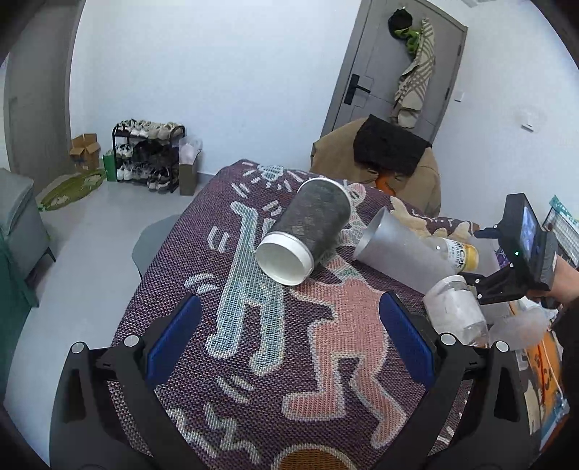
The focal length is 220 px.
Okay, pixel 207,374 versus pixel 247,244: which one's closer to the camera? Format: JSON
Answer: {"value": "pixel 207,374"}
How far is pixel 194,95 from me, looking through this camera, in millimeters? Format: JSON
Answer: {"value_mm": 1327}
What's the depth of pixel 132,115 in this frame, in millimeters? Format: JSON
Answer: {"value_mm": 1358}
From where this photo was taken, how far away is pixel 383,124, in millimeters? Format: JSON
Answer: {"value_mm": 835}
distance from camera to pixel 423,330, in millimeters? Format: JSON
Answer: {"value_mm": 73}
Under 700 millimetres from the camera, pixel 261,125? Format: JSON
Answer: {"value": false}
